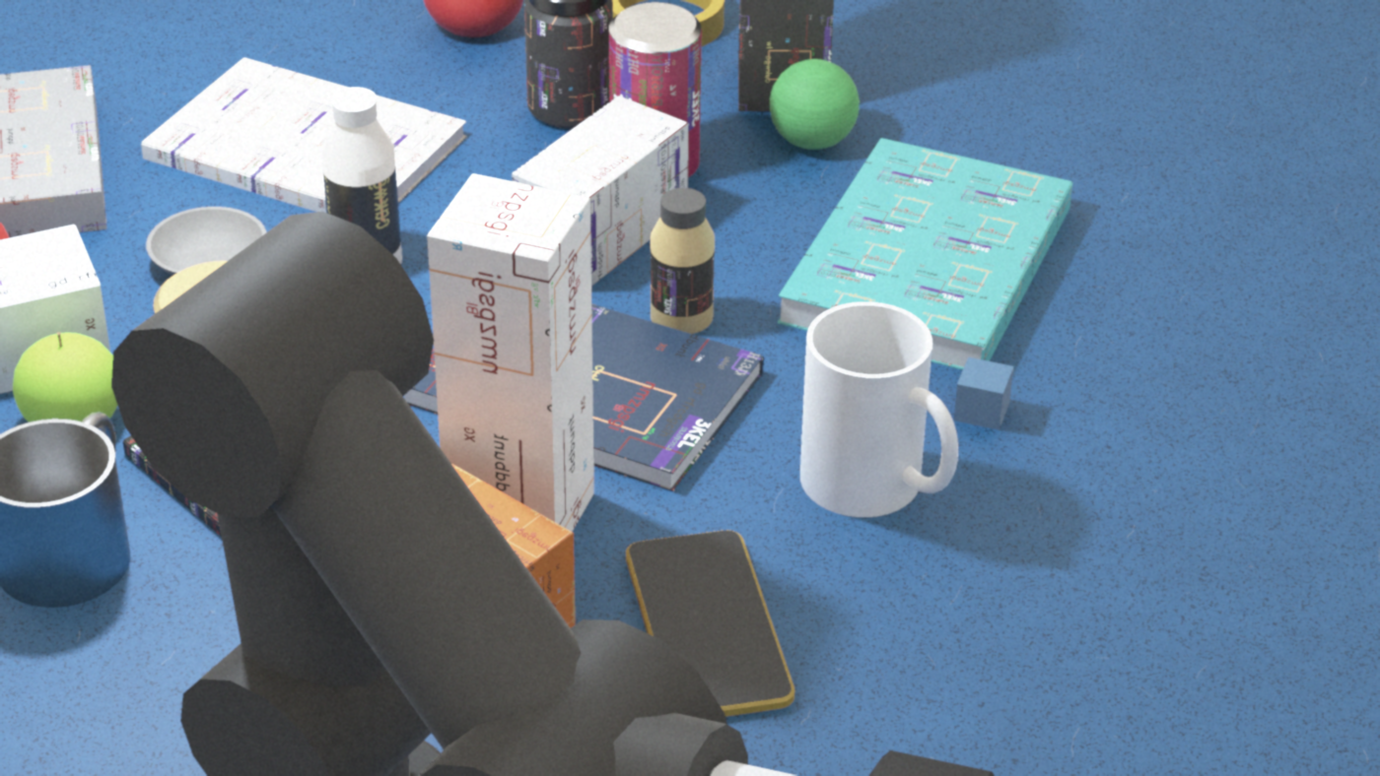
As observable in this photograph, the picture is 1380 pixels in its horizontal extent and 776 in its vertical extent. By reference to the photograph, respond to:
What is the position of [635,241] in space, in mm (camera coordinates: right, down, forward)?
(-39, -103, 1873)

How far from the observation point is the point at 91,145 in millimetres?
1916

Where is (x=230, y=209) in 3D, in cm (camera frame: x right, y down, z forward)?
(-32.6, -12.7, 187.9)

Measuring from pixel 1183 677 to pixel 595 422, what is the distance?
40.8 cm

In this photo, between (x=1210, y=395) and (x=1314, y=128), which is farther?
(x=1314, y=128)

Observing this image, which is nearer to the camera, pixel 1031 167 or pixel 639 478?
pixel 639 478

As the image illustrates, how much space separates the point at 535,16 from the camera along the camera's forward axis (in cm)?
195.0

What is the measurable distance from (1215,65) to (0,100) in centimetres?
93.4

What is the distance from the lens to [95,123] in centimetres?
194.0

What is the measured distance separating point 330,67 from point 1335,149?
0.773m

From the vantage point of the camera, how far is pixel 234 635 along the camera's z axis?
1566 millimetres

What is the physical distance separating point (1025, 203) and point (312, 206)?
0.512 metres

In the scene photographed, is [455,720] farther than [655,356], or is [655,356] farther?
[655,356]

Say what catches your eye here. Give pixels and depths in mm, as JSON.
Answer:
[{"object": "mug", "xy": [869, 412], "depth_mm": 1605}, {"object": "ball", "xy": [814, 104], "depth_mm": 1940}]

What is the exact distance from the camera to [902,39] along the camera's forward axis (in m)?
2.113

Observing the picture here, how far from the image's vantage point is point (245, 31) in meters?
2.111

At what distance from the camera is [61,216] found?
187.7 cm

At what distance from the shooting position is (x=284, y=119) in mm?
1983
